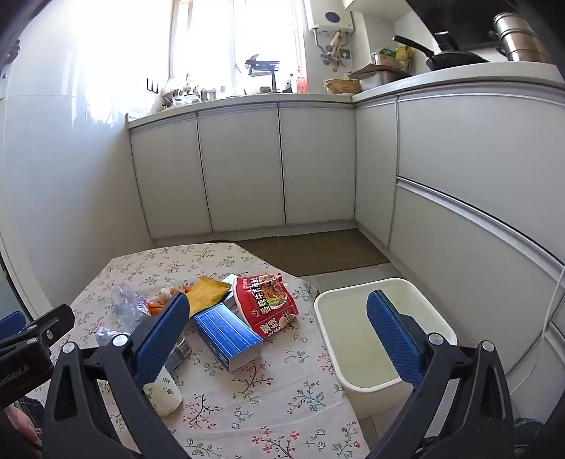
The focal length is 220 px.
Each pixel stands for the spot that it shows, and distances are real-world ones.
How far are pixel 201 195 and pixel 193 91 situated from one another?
92.7cm

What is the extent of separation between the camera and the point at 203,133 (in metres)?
0.93

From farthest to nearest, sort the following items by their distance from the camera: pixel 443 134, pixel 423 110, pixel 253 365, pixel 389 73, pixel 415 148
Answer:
1. pixel 389 73
2. pixel 415 148
3. pixel 423 110
4. pixel 443 134
5. pixel 253 365

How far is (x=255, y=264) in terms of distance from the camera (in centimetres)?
51.0

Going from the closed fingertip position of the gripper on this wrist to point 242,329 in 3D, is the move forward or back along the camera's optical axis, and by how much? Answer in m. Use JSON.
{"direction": "forward", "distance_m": 0.158}

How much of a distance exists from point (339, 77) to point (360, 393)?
1.82 meters

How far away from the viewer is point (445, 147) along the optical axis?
17.36 inches

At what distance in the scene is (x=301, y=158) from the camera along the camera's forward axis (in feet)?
3.40

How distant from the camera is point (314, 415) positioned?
0.19m

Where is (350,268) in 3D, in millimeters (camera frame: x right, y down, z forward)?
(314, 153, 906)

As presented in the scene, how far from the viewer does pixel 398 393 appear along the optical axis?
260 mm

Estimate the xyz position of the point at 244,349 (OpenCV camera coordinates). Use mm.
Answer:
(-45, 152, 255)

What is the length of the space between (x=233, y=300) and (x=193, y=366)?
155mm

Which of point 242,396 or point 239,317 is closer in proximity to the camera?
point 242,396

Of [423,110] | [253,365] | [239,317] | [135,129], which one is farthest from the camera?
[135,129]

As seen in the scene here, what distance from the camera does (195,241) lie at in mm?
1179

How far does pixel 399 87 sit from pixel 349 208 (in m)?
0.73

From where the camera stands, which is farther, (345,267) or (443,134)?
(345,267)

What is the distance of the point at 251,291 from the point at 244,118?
0.88 m

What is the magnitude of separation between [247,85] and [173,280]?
1295mm

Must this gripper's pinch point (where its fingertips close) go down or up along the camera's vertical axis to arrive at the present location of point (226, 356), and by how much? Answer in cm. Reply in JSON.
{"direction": "down", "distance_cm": 12.4}

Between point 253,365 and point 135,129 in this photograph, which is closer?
point 253,365

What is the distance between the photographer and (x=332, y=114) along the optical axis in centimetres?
95.3

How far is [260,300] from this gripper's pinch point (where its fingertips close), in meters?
0.21

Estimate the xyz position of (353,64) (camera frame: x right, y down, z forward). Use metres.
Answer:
(0.588, -1.328, 1.260)

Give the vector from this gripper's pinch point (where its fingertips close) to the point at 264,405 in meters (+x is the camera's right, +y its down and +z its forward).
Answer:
(-0.019, 0.177, 0.079)

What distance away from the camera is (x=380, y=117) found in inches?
29.13
